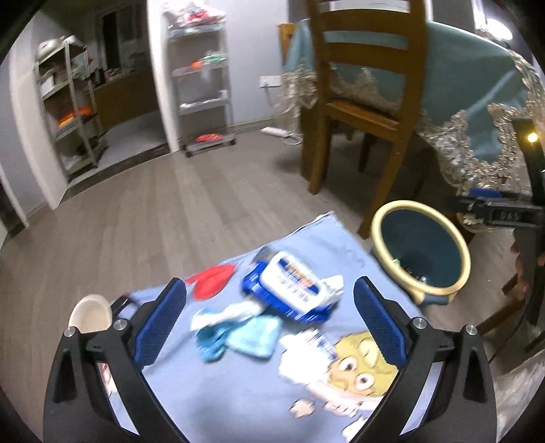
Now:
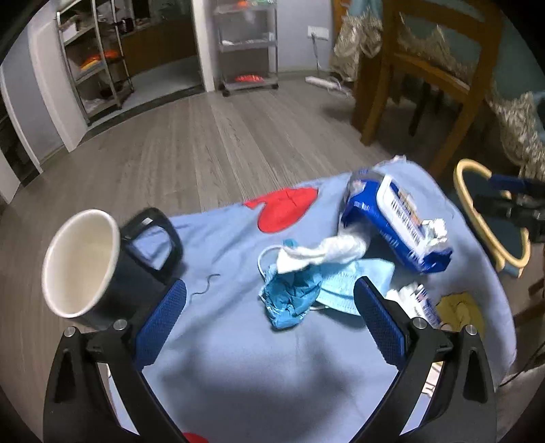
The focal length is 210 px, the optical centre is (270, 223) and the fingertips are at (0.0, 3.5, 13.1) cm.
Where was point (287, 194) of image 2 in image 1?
[214, 271]
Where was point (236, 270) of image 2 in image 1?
[181, 326]
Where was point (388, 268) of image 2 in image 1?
[275, 322]
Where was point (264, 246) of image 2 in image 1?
[198, 310]
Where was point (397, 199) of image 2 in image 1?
[284, 272]
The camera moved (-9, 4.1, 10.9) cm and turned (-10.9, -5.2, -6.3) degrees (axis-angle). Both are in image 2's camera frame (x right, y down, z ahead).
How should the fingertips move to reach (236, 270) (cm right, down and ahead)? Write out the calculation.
In image 1: (181, 326)
Lens distortion: too large to triangulate
Estimated depth ≈ 19.9 cm
Right of the camera = (x - centre x) × depth / focal length = (236 - 270) × 19.9 / 210 = -3.2 cm
Down from the camera = (y - centre y) × depth / focal length = (270 - 223) × 19.9 / 210 = 4.5 cm
Offset = (right, down, depth) - fingertips = (-3.2, 4.5, 19.9) - (0.0, 3.5, 13.1) = (-3.2, 1.0, 6.8) cm
Between the fingers? no
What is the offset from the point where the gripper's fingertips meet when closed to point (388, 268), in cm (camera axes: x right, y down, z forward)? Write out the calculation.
In image 1: (275, 322)
Lens distortion: too large to triangulate
Estimated depth ≈ 16.5 cm
Right of the camera ≈ 10.7 cm
Down from the camera ≈ 4.1 cm
Offset = (right, down, depth) - fingertips = (10.7, 4.1, 16.5) - (0.0, 3.5, 13.1) = (10.7, 0.6, 3.4) cm
Between the fingers? no
